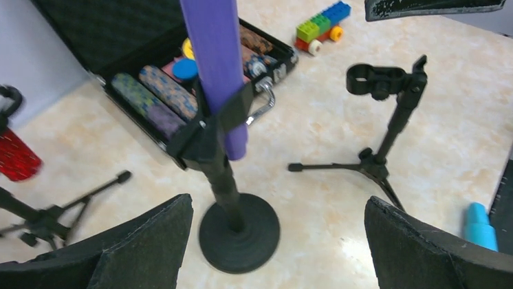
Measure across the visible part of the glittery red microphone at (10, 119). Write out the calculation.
Actual span ~ 10.7 cm
Edges: (10, 87), (10, 179)
Apparent span = 179 - 87 = 92 px
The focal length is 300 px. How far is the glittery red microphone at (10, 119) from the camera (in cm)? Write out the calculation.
Distance = focal length * actual span / apparent span = 300 * 10.7 / 92 = 34.9 cm
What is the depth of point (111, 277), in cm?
7.9
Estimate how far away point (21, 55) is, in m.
0.50
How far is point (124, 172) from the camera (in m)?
0.45
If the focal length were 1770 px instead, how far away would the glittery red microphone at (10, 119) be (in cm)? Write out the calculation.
Distance = focal length * actual span / apparent span = 1770 * 10.7 / 92 = 205.9 cm
